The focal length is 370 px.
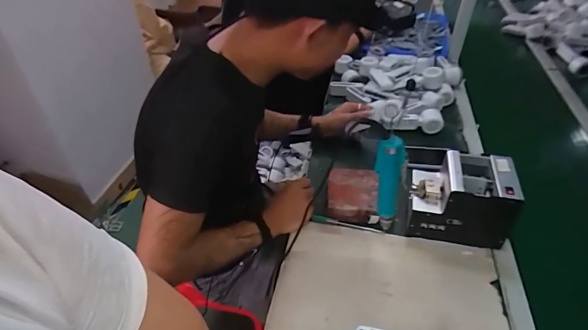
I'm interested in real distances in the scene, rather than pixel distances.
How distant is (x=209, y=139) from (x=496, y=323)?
57.4 cm

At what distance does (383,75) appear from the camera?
3.588ft

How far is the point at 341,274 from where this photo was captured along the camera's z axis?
27.55 inches

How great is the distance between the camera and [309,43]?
1.940 ft

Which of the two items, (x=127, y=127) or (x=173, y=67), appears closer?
(x=173, y=67)

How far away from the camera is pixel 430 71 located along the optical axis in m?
1.057

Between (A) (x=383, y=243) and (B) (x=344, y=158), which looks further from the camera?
(B) (x=344, y=158)

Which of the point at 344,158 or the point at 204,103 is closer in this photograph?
the point at 204,103

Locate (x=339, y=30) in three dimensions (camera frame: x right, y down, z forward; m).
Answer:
(0.069, -0.203, 0.559)

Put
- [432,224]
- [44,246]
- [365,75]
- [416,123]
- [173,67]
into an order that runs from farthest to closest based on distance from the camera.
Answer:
[365,75] → [416,123] → [432,224] → [173,67] → [44,246]

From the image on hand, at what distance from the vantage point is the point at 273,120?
38.56 inches

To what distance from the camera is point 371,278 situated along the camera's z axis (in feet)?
2.273

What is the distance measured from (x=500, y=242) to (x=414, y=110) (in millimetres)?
435

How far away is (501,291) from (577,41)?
3.271 ft

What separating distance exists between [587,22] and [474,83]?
1.550 feet

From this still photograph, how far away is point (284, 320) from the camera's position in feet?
2.066

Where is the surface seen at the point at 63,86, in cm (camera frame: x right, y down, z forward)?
(-79.2, -27.1, 127.0)

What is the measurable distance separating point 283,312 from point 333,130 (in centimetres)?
48.7

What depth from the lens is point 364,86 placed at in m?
1.081

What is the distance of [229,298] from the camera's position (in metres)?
0.867

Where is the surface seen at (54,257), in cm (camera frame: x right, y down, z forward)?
(-13.5, 5.2, 20.8)

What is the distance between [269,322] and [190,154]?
32.7cm

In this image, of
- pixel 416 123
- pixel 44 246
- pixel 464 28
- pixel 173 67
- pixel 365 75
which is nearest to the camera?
pixel 44 246
